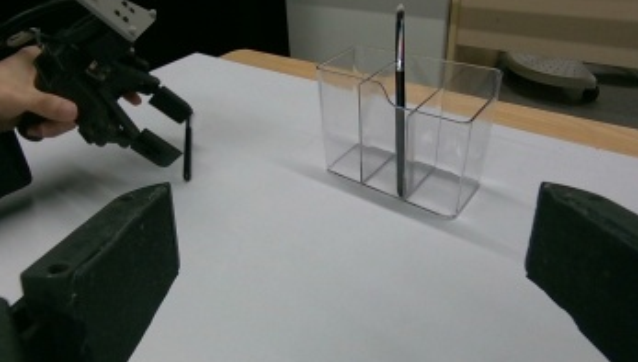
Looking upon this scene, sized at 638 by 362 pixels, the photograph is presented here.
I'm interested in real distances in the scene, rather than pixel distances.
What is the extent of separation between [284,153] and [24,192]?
258 mm

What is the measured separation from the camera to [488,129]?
29.2cm

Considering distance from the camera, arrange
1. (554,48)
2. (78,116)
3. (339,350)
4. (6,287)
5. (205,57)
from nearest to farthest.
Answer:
(339,350), (6,287), (78,116), (205,57), (554,48)

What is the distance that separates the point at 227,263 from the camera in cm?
29.2

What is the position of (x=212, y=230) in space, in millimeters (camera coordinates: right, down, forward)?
(-86, 40, 322)

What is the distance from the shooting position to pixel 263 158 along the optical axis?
0.402 m

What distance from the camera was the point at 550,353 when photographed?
220 millimetres

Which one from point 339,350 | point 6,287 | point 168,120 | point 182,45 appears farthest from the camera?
point 182,45

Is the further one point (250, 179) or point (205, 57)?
point (205, 57)

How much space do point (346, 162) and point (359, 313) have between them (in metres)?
0.143

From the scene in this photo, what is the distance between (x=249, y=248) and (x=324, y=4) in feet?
5.218

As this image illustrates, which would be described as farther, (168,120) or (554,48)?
(554,48)

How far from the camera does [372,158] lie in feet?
1.084

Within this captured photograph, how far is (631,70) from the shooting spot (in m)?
1.822

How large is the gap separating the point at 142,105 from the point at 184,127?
4.15 inches

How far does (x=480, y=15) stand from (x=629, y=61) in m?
0.463

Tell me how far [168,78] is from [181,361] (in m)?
0.481

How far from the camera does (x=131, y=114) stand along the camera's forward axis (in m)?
0.512

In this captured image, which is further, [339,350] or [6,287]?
[6,287]

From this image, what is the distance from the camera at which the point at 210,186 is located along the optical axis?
14.66 inches

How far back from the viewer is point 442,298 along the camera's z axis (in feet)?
0.833

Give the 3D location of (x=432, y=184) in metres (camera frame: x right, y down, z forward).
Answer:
(0.086, 0.003, 0.303)

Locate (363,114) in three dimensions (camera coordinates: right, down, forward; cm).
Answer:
(3.4, -5.2, 31.1)
